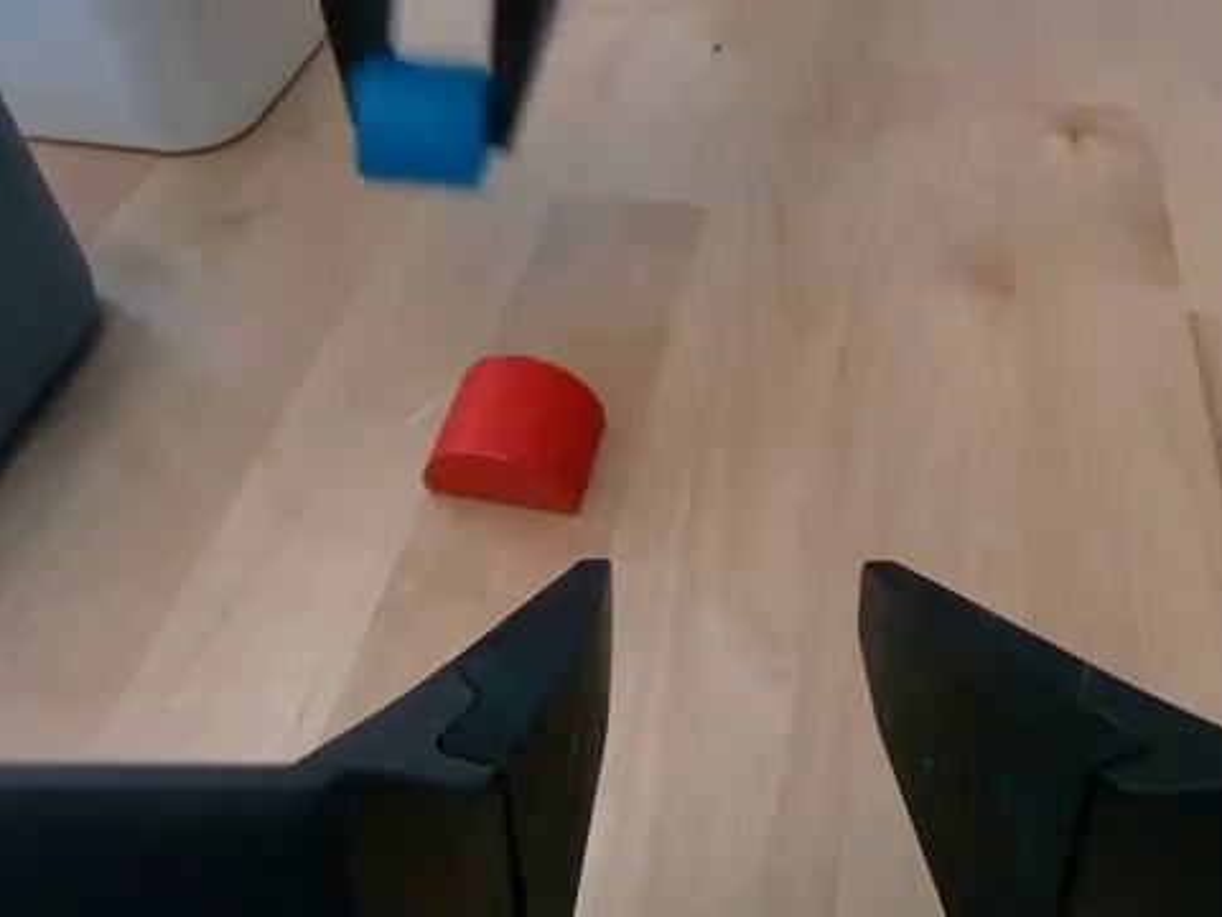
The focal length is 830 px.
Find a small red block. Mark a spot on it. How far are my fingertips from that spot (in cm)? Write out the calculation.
Where the fingertips would meet: at (732, 612), depth ≈ 11.0 cm
Small red block: at (515, 447), depth ≈ 18.7 cm
Forward = object depth − fingertip depth = 18.7 − 11.0 = 7.7 cm
Right of the fingertips ≈ -4.2 cm
Down from the fingertips ≈ -2.4 cm
Distance = √(forward² + right² + down²) = √(7.7² + (-4.2)² + (-2.4)²) = 9.1 cm
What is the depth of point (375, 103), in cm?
19.1
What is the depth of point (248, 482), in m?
0.205
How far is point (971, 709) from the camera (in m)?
0.075
